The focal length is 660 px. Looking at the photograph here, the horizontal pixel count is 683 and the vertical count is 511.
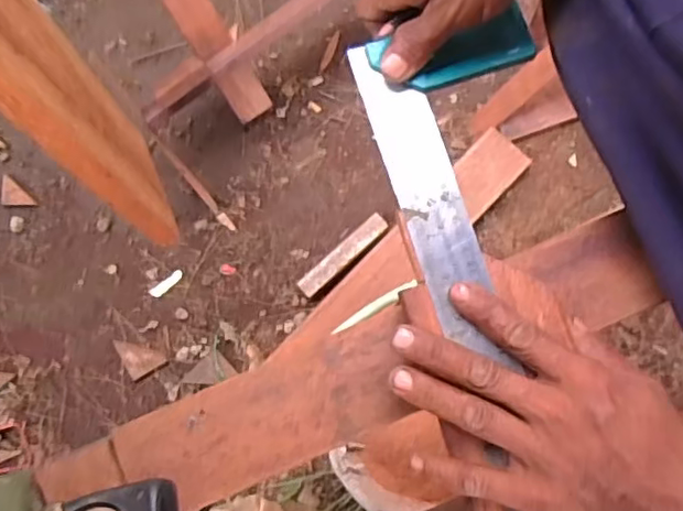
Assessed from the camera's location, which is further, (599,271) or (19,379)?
(19,379)

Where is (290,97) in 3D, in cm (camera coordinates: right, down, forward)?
(-9.0, -27.6, 115.2)

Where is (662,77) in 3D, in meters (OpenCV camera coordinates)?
(0.171, -0.095, 0.351)

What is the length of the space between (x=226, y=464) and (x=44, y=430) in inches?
31.17

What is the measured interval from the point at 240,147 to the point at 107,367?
424mm

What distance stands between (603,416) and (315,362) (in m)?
0.17

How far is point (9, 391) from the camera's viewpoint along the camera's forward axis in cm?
105.7

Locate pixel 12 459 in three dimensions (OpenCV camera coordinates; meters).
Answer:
(-0.520, 0.323, 1.044)

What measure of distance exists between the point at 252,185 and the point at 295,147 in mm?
101

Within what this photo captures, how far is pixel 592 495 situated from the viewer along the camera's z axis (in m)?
0.34

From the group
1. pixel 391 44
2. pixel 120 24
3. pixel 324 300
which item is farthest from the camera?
pixel 120 24

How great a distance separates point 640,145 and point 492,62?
10.1cm

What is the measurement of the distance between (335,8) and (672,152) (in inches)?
33.86

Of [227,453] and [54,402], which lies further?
[54,402]

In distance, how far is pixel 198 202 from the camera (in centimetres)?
110.5

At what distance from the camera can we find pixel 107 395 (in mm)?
1057

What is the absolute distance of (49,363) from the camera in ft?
3.51

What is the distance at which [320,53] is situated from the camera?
45.43 inches

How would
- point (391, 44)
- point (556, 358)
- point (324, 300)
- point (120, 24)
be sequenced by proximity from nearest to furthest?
point (556, 358)
point (391, 44)
point (324, 300)
point (120, 24)

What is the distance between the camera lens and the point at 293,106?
1.15 metres

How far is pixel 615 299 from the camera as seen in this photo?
41.2 centimetres

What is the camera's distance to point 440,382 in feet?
1.21
